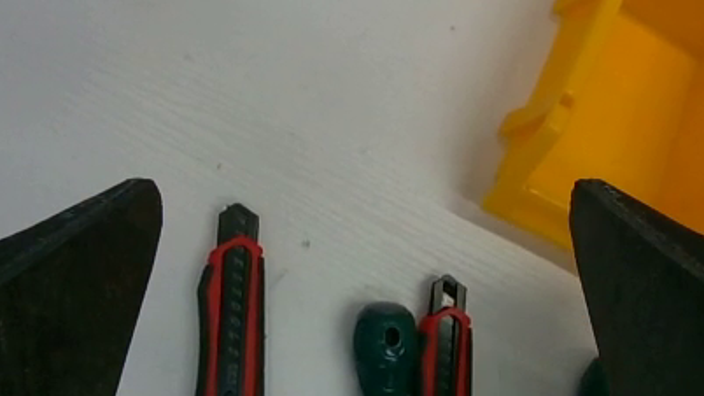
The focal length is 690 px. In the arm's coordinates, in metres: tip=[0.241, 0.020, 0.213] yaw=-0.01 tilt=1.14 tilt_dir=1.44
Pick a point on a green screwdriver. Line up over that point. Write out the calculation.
Green screwdriver: at (387, 344)
Spot straight below the gripper: (266, 247)
Gap right in the image ≈ 0.057 m
Gap up in the image ≈ -0.047 m
Image right, in the arm's axes = (cos(yaw), sin(yaw)) = (cos(-0.01), sin(-0.01)) = (1.000, -0.010)
Image up, in the arm's axes = (-sin(yaw), cos(yaw)) = (0.010, 1.000)
Move = gap right × image right + gap up × image up = 0.057 × (1.000, -0.010) + (-0.047) × (0.010, 1.000) = (0.057, -0.048) m
Target = tip + move = (0.241, 0.020) + (0.057, -0.048) = (0.298, -0.028) m
Distance to move = √(0.057² + (-0.048)²) = 0.075 m
Lined up before the move (within 0.02 m)? 0.075 ≥ 0.02, so no
